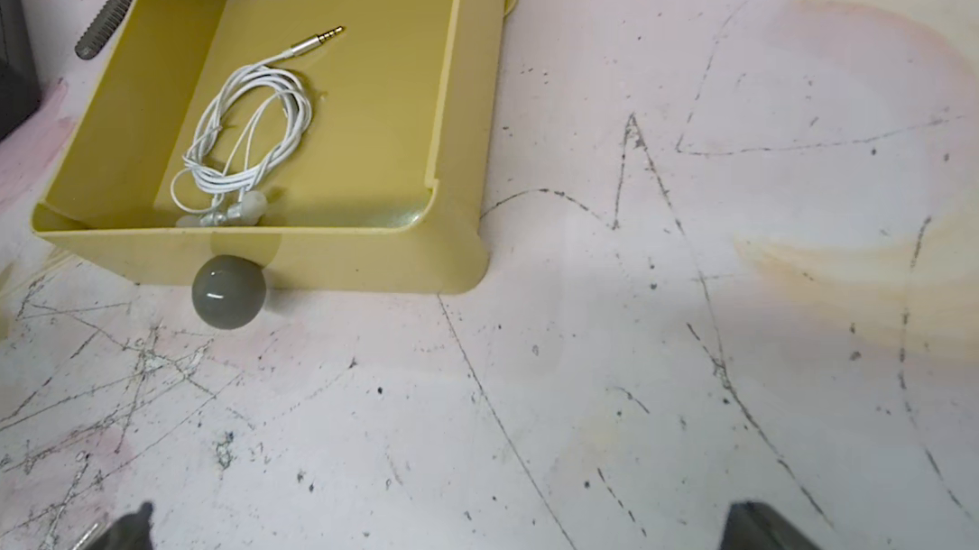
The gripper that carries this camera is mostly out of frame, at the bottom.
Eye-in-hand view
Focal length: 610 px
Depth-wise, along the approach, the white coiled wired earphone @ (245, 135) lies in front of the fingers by 24.4 centimetres.
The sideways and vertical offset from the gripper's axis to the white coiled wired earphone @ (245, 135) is 10.6 centimetres left and 3.3 centimetres down.
